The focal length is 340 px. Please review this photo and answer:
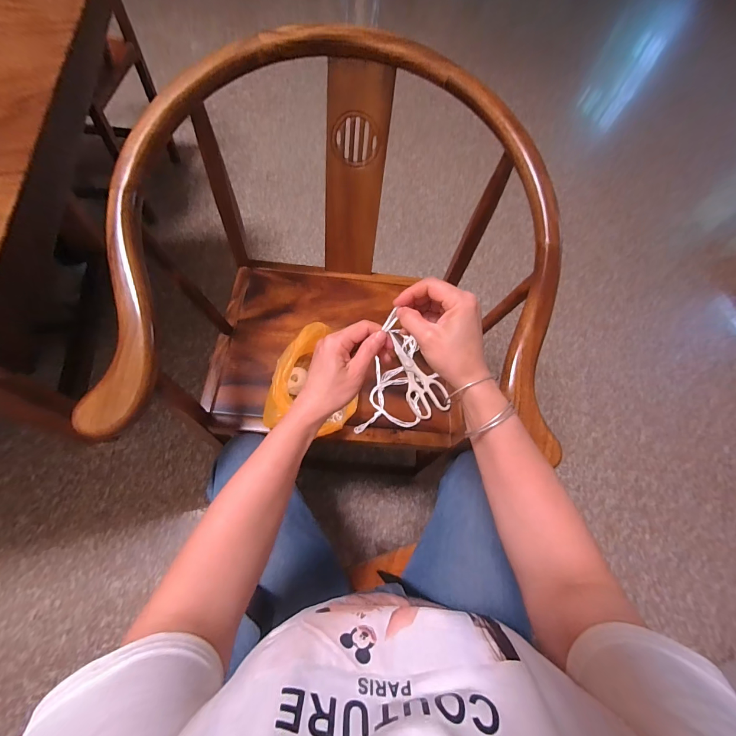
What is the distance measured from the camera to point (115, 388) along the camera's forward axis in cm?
41.3

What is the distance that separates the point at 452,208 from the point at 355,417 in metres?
1.373

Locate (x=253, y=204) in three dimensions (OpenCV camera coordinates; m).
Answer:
(-0.521, -0.740, 1.539)

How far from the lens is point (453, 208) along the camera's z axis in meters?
1.636

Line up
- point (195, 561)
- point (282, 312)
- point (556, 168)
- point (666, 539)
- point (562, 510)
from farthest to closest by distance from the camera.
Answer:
point (556, 168), point (666, 539), point (282, 312), point (562, 510), point (195, 561)

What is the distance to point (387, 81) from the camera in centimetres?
55.7

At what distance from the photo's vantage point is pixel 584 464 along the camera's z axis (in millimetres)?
1108

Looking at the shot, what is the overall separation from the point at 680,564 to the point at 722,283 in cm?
125.7

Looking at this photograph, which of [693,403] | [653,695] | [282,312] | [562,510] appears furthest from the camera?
[693,403]

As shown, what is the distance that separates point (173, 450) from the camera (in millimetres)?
1043

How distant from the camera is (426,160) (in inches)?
71.60

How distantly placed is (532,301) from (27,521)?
138.9 centimetres

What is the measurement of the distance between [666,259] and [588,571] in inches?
71.36

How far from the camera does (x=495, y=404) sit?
0.317 meters

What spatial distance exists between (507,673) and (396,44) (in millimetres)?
742

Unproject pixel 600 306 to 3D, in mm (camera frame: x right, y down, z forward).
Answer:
(970, -258, 1417)

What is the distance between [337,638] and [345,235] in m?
0.710

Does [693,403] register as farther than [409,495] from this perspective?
Yes

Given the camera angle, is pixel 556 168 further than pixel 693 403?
Yes

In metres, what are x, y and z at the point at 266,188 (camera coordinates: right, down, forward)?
(-0.481, -0.853, 1.610)

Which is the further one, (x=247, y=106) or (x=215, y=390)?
(x=247, y=106)

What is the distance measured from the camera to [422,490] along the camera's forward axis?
1.050 m

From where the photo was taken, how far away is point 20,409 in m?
1.036
